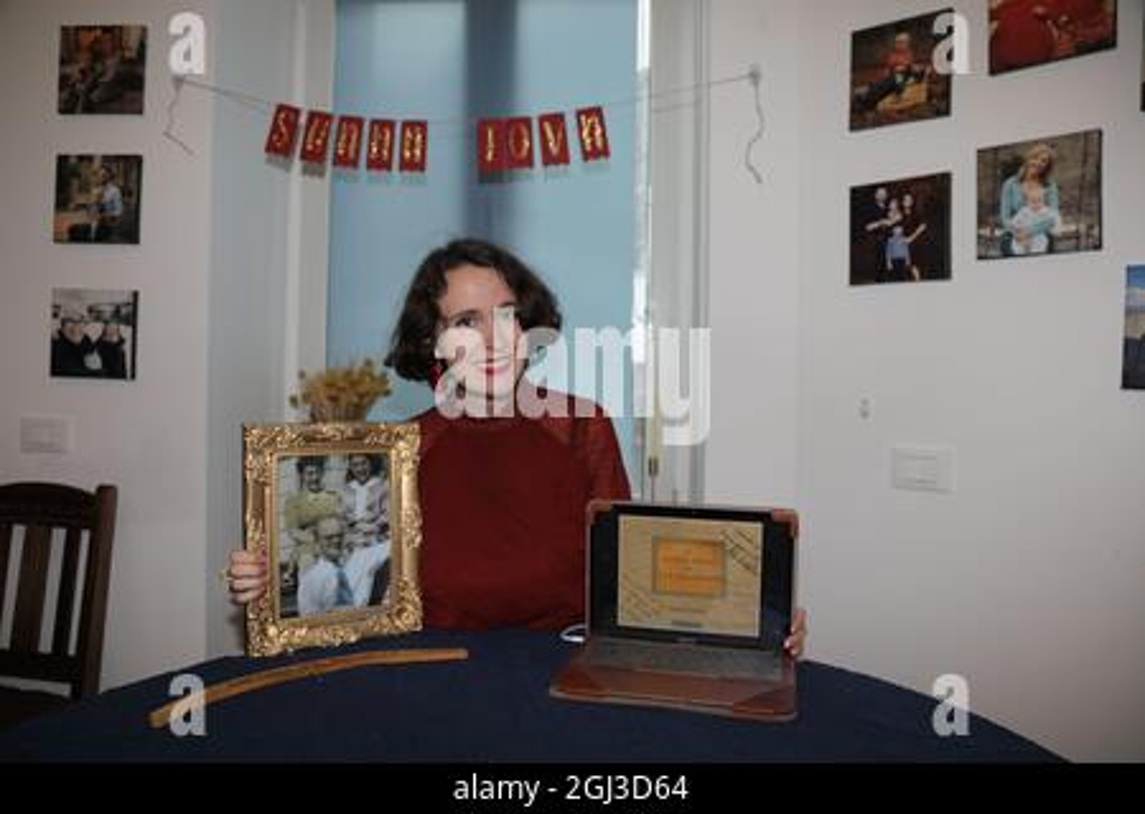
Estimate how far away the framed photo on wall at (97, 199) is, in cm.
180.7
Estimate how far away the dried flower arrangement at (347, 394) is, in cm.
123.3
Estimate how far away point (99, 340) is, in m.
1.814
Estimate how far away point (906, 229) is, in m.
1.657
